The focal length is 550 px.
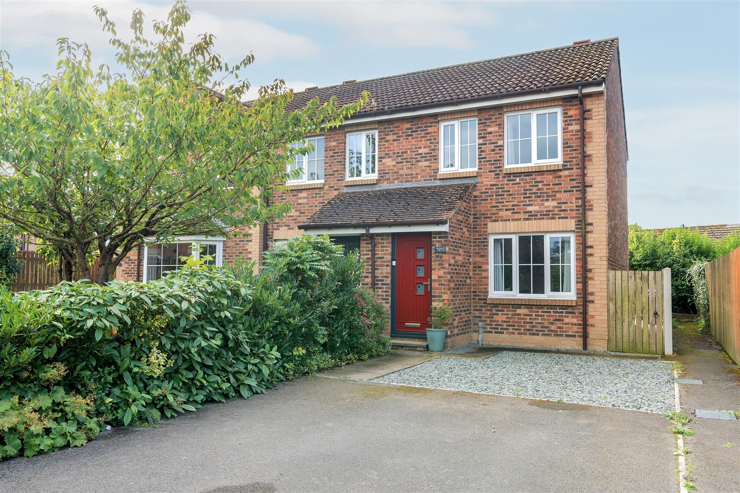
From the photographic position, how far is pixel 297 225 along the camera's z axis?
1490 centimetres

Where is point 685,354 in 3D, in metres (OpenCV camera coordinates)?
(6.68, 2.28, 11.70)

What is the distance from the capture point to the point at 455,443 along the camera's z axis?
540cm

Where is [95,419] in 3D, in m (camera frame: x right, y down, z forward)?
(-2.77, 1.75, 5.58)

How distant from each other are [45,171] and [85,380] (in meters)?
2.83

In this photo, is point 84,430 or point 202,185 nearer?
point 84,430

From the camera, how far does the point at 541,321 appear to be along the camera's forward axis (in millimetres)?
12469

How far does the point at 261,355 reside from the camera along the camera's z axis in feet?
25.8

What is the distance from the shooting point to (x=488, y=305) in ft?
43.1

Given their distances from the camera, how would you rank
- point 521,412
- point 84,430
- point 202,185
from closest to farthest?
point 84,430
point 521,412
point 202,185

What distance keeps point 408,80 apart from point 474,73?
2.14m

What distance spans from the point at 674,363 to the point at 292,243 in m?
7.49

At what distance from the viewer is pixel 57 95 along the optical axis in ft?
21.5

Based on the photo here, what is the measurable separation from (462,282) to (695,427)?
23.2ft

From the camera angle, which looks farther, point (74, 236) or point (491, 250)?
point (491, 250)

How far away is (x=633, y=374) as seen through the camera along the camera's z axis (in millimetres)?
9266

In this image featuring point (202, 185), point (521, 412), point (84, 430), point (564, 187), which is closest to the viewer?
point (84, 430)

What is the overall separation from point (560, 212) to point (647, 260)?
12.2 m

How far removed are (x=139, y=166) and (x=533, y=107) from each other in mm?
8874

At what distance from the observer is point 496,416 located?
255 inches

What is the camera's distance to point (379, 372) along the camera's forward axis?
920 centimetres

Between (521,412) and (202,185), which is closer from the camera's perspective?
(521,412)

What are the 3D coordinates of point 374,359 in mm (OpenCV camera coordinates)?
(84, 2190, 10742)
